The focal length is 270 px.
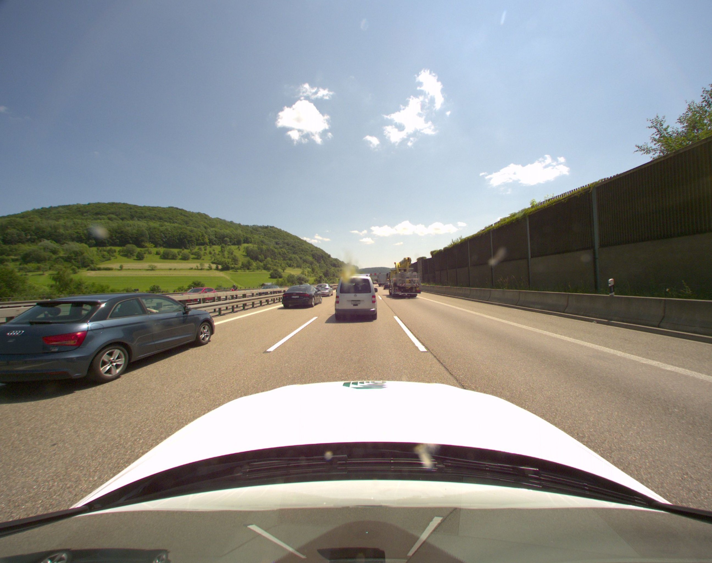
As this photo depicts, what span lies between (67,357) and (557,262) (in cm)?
1824

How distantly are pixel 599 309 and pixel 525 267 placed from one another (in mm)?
8374

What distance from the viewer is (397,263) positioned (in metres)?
30.4

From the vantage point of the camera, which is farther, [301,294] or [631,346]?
[301,294]

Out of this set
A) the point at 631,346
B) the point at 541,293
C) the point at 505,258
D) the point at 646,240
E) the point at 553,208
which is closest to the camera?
the point at 631,346

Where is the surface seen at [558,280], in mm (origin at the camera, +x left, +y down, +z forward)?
(-10540, 11, 14260)

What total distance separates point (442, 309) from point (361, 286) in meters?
5.88

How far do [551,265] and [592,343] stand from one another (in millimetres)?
10210

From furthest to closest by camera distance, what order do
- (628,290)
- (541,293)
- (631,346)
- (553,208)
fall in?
(553,208)
(541,293)
(628,290)
(631,346)

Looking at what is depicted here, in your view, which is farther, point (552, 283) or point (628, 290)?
point (552, 283)

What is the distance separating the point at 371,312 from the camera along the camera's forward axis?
10.3m

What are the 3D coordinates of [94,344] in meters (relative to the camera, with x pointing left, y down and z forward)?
(3.99, 0.95, 3.99)

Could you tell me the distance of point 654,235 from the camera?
31.1ft

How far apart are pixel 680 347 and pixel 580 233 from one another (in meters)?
8.67

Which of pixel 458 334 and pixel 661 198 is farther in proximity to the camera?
pixel 661 198

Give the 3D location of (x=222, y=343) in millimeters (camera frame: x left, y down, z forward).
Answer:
(3590, 1625, 6923)

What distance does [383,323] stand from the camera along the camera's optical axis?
9.84 meters

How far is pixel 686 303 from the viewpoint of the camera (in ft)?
22.9

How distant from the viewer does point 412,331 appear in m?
8.08

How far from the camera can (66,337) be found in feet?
12.4

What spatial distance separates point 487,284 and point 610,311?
14.1 metres

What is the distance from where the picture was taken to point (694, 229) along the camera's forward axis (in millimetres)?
8310

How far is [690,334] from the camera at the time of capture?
6.60 metres
